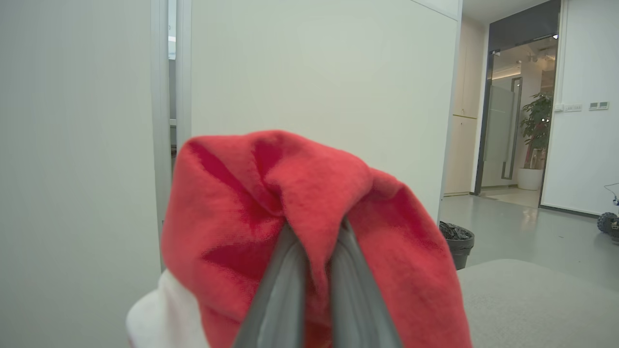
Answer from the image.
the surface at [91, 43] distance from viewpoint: 0.491 meters
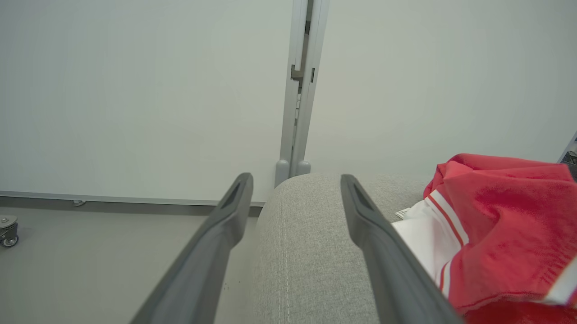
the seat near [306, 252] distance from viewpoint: 0.231 meters
